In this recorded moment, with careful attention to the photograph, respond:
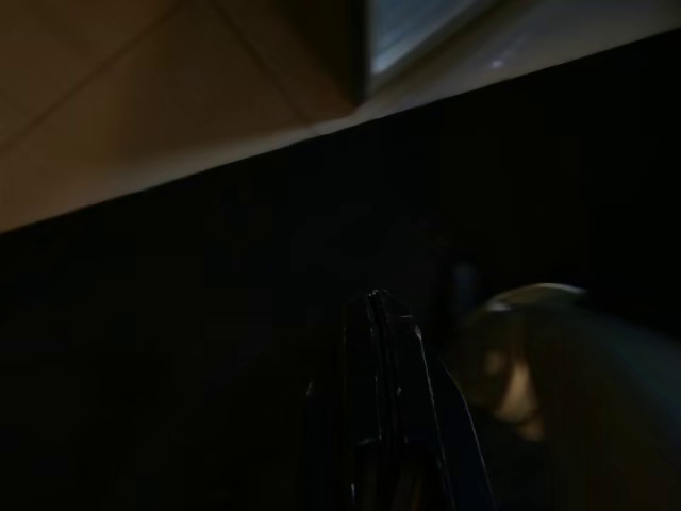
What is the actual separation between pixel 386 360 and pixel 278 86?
2.071ft

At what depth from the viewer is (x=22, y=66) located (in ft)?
2.503

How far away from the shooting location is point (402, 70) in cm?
59.1

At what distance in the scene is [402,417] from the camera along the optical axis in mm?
69

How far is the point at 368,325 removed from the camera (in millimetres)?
88

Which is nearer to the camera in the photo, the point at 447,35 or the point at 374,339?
the point at 374,339

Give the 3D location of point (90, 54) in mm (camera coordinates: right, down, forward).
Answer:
(-448, -361, 754)

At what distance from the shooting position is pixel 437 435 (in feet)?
0.221

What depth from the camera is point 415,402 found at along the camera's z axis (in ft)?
0.235

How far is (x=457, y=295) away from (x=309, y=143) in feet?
1.002

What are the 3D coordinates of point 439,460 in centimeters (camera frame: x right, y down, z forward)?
(1.5, 3.1, 6.5)

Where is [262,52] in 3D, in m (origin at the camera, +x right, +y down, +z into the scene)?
(-0.121, -0.312, 0.649)

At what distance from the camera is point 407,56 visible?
54.1 cm

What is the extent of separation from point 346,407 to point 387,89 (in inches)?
23.58

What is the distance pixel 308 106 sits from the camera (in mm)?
625

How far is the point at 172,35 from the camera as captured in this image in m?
0.720

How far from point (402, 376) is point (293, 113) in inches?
23.97

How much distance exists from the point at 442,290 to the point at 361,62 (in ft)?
1.031

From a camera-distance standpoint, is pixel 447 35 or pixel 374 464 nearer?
pixel 374 464

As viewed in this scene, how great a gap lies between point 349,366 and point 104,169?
810mm
